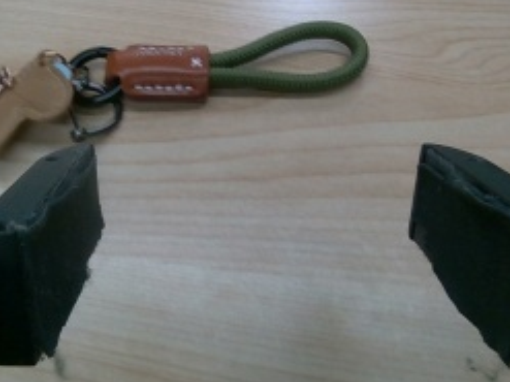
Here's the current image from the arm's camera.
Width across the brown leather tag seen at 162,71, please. I'd say 21 mm.
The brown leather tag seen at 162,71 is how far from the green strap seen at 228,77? About 25 mm, straight-line.
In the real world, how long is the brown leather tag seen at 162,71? Maybe 37 mm.
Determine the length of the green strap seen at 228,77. I'd say 61 mm.
